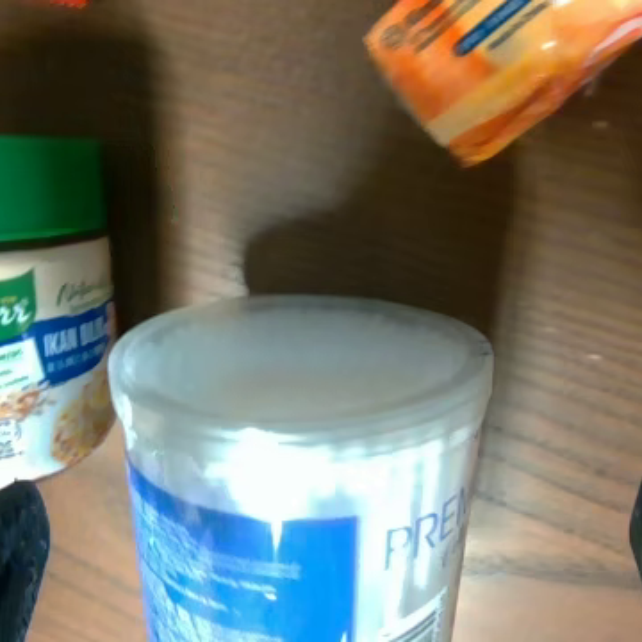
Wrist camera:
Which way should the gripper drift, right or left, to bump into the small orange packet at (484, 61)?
right
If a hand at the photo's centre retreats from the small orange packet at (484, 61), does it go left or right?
left
